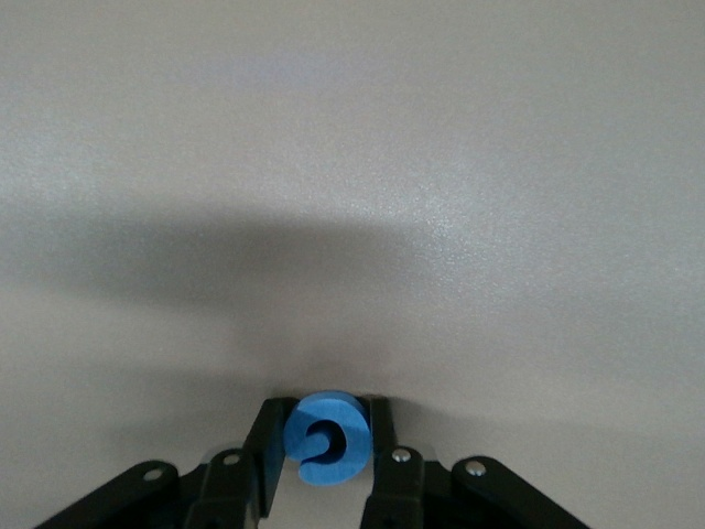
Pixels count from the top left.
What's the distance between the spot at pixel [110, 259] and the spot at pixel [88, 121], in cm? Round it.
Approximately 5 centimetres.

From the camera, how far is the spot at pixel [469, 314], in cm? Round it.
Approximately 15 centimetres.

Could you estimate how far the spot at pixel [307, 323] is from the camera, in cm? Round it.
Approximately 15 centimetres.

